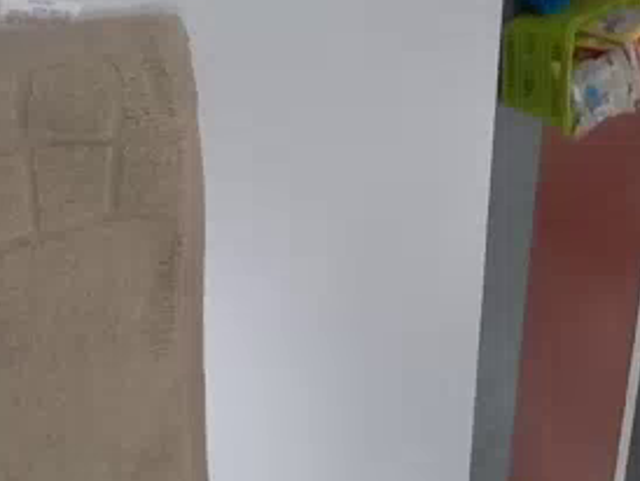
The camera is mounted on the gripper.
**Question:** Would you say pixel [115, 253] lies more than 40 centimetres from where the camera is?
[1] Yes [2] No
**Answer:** 2

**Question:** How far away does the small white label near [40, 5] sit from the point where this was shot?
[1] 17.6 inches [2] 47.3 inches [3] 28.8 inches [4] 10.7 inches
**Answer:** 4

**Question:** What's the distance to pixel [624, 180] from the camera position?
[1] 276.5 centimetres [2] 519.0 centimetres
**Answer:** 1

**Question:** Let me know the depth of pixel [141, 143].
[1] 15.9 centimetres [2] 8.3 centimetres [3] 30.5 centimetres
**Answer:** 3

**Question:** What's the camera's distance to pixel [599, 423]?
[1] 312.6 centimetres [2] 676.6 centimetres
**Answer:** 1

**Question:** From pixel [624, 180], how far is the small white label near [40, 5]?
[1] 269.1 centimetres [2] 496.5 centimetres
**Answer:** 1

